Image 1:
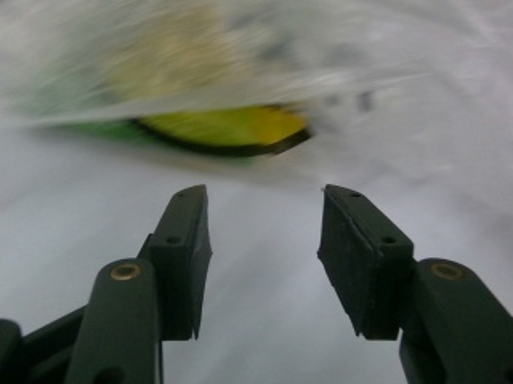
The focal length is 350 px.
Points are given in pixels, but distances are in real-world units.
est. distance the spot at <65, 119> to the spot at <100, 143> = 2.3 cm
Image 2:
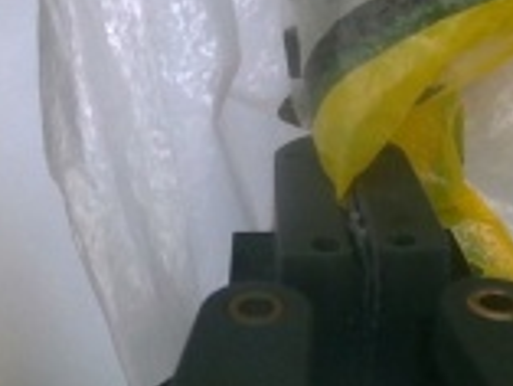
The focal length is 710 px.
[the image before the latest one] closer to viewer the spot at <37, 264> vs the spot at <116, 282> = the spot at <116, 282>
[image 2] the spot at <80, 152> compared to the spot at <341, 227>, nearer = the spot at <341, 227>
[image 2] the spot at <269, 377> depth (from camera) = 6.3 cm
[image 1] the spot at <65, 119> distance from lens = 16.7 cm
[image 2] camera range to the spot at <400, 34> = 8.8 cm
